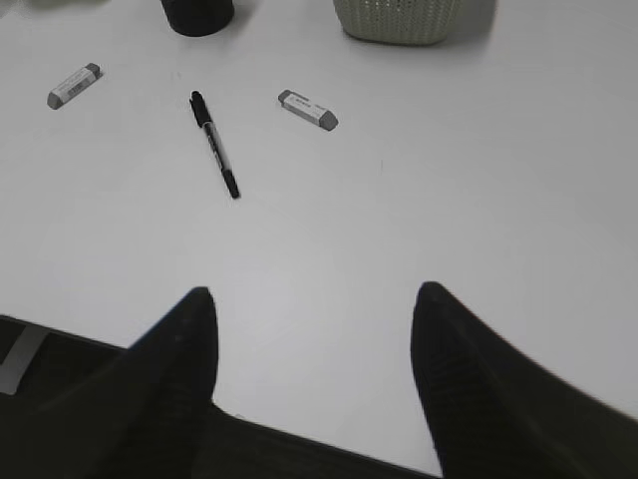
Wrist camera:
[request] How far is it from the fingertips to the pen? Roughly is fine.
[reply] 14 inches
